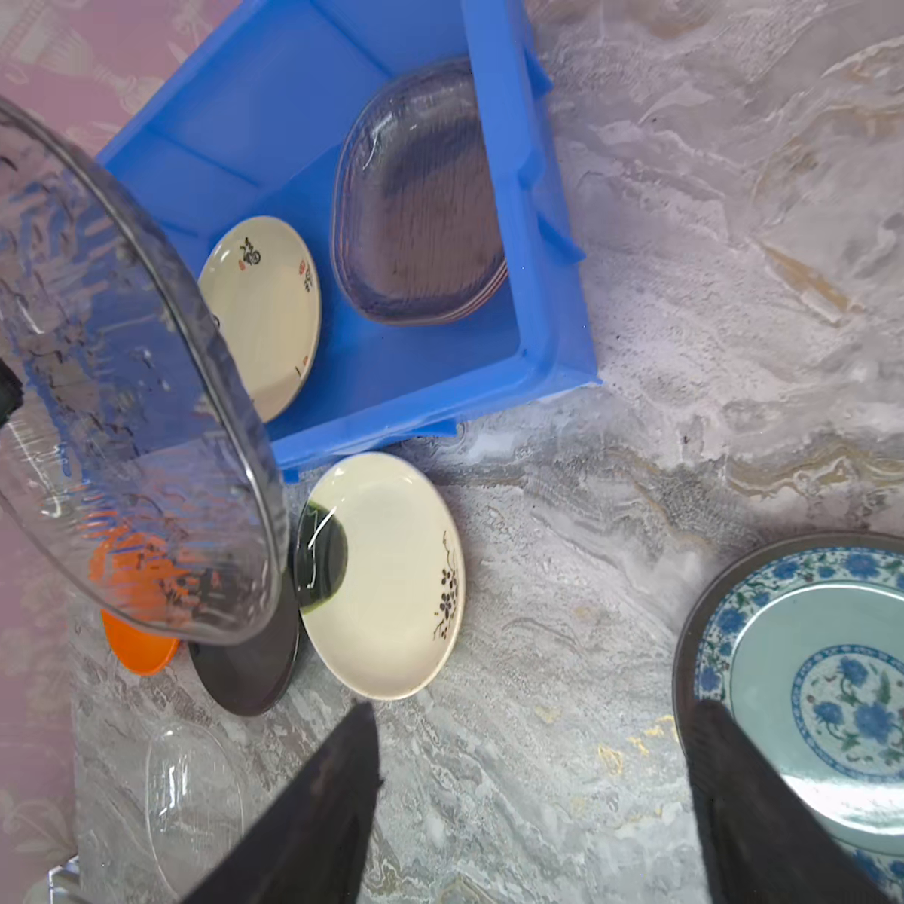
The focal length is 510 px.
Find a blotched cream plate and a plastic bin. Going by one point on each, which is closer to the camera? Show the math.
Blotched cream plate: pixel (258, 277), depth ≈ 40.8 cm
Plastic bin: pixel (227, 152), depth ≈ 36.6 cm
Comparison: 36.6 < 40.8
Closer to the camera: plastic bin
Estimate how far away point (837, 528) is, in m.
0.23
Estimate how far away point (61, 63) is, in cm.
45.5
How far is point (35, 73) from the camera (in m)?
0.46
